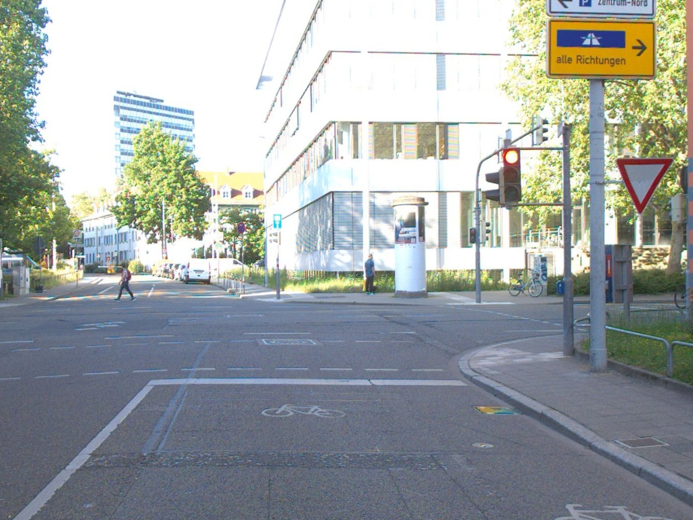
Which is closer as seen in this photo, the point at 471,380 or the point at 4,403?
the point at 4,403

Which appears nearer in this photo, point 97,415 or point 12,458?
point 12,458

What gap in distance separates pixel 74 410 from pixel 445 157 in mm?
40853

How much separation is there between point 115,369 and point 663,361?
7.77 m

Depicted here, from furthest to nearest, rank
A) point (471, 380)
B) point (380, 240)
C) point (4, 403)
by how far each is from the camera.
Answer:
point (380, 240)
point (471, 380)
point (4, 403)

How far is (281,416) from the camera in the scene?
869 cm

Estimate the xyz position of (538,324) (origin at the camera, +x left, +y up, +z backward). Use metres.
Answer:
(-4.66, -1.51, -20.70)

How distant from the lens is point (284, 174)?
243 ft

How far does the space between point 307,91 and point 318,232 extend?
34.2 feet

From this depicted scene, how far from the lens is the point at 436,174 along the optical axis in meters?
48.0

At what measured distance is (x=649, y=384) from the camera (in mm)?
10178

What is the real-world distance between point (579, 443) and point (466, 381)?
395cm

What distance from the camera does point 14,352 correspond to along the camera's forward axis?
16.0 metres

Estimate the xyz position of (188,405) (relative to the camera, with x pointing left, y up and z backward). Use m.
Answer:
(1.74, -1.53, -9.21)

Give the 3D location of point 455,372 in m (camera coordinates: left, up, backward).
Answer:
(-1.62, -1.59, -12.57)

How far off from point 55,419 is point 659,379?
7.04 metres

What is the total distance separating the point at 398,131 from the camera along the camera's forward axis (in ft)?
173

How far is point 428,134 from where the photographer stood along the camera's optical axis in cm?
5364

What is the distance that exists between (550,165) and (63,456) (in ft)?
114

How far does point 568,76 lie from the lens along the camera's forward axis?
37.2 ft

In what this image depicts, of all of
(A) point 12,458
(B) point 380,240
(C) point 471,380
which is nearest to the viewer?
(A) point 12,458

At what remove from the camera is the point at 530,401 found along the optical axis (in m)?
9.67

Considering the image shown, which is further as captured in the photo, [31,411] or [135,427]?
[31,411]
